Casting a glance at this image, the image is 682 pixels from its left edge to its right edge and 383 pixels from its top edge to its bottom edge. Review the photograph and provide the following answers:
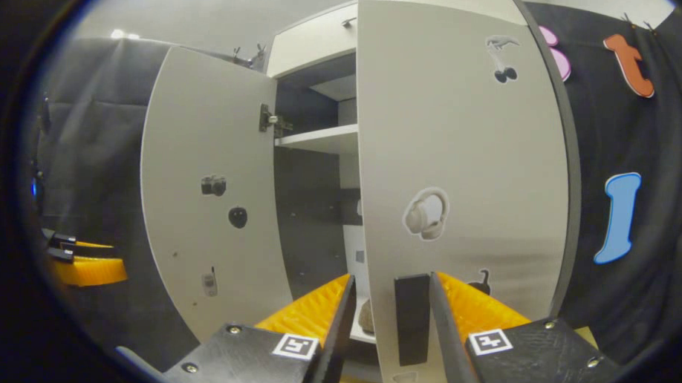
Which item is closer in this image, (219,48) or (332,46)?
(332,46)

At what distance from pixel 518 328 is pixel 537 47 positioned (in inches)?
14.56

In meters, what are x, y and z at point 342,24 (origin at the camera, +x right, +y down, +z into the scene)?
(-0.016, -0.352, 0.349)

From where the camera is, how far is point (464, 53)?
19.0cm

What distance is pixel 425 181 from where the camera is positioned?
0.672ft

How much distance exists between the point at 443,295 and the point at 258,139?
0.409 m

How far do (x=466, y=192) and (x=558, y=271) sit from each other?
203 millimetres

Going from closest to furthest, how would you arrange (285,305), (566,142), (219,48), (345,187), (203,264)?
(566,142), (203,264), (285,305), (345,187), (219,48)

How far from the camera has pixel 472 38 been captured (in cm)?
18.8

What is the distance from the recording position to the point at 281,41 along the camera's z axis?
17.22 inches

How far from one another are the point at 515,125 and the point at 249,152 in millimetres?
404

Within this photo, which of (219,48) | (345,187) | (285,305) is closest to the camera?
(285,305)

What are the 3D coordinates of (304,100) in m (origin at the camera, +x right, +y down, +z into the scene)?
(-0.095, -0.241, 0.530)

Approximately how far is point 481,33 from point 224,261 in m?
0.509

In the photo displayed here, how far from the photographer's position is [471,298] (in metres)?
0.103

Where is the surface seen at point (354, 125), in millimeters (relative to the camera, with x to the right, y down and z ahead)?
(19, -123, 383)

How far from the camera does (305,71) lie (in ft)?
1.398

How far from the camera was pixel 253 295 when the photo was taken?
15.04 inches

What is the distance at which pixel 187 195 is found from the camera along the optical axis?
0.299 meters

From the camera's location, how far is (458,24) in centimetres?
18.6

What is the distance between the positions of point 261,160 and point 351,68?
0.887 ft

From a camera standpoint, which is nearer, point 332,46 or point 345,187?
point 332,46

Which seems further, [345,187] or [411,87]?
[345,187]
